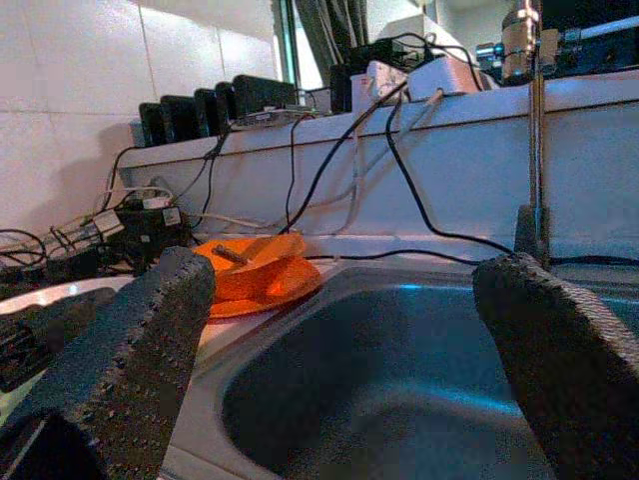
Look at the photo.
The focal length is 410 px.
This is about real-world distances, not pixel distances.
the spot at <147, 291> distance from the spot at <220, 463>: 229 mm
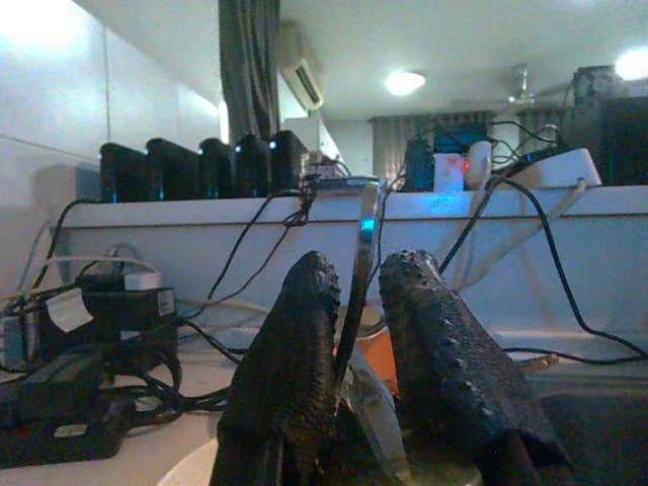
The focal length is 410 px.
the spot at <168, 448> distance from the spot at <137, 245>: 385 mm
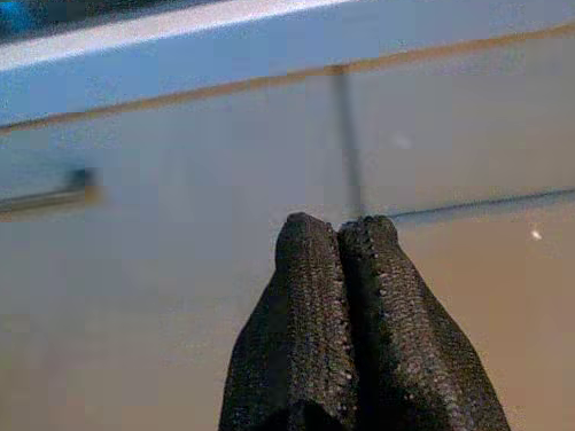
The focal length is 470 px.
the spot at <251, 371> distance from the spot at <72, 187>: 320 mm
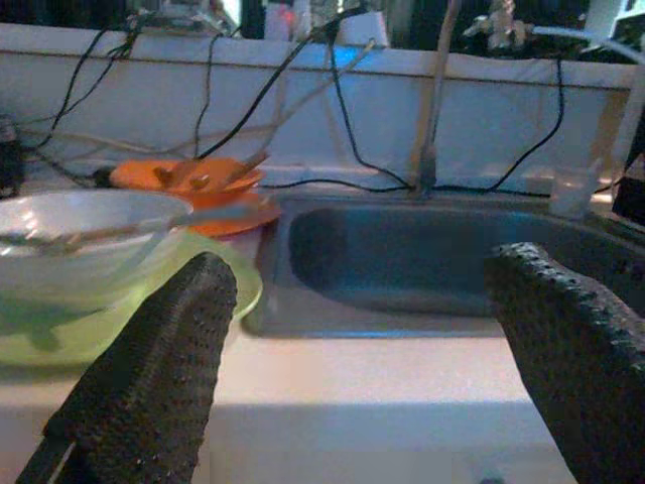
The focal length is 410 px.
the spot at <507, 164> distance from the spot at <292, 403>: 668 mm
